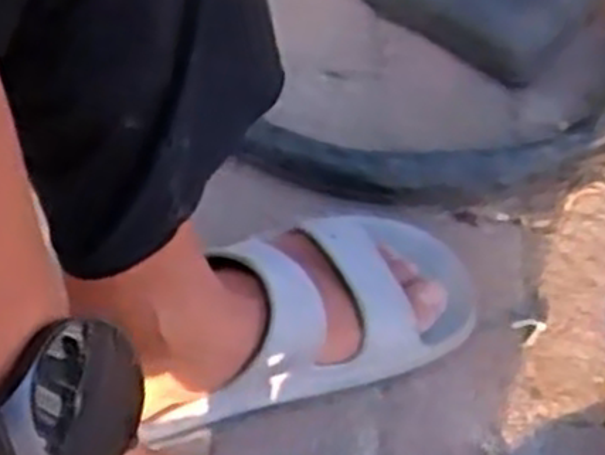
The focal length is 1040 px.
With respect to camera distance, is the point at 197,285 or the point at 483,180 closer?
the point at 197,285

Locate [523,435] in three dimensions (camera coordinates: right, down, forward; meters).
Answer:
(0.137, 0.129, 0.672)

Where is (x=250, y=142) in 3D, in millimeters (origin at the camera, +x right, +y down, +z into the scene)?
(-37, -60, 733)

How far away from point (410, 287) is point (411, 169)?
3.74 inches

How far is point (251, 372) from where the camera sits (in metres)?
0.614

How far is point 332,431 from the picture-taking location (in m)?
0.664

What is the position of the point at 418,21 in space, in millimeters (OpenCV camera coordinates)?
(91, -161, 821)

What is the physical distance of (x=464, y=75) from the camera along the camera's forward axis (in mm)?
808

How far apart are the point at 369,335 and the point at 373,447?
2.85 inches

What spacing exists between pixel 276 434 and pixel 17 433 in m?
0.380

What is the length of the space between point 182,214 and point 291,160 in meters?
0.206

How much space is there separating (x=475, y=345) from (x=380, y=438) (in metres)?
0.090

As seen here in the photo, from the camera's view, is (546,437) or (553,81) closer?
(546,437)

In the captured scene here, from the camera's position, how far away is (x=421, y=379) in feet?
2.253

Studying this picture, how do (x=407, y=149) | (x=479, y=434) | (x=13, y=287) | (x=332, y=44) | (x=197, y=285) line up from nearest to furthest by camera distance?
(x=13, y=287), (x=197, y=285), (x=479, y=434), (x=407, y=149), (x=332, y=44)

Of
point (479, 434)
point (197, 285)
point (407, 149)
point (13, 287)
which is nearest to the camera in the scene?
point (13, 287)

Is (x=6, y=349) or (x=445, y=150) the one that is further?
(x=445, y=150)

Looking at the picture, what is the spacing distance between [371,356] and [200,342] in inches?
4.77

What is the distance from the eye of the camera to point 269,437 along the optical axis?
65.9cm

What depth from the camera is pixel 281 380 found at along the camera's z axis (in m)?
0.628

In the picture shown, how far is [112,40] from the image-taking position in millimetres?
413

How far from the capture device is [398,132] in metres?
0.757

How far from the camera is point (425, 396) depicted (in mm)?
683
